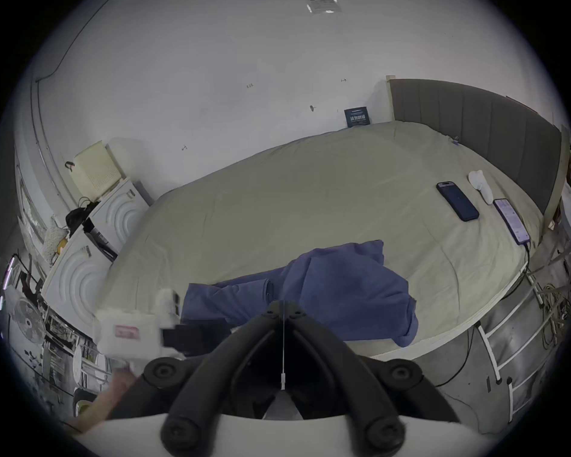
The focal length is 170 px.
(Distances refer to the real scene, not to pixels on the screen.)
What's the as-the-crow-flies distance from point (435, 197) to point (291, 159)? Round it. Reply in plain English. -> Taking depth into account, point (435, 197) and point (291, 159) are 63 centimeters apart.
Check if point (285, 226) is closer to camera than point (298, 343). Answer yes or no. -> no
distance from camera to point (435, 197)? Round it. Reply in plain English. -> The z-distance from the camera to point (435, 197) is 33 centimeters.
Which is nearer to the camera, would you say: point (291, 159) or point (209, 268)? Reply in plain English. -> Of point (291, 159) and point (209, 268), the shallower in depth is point (209, 268).
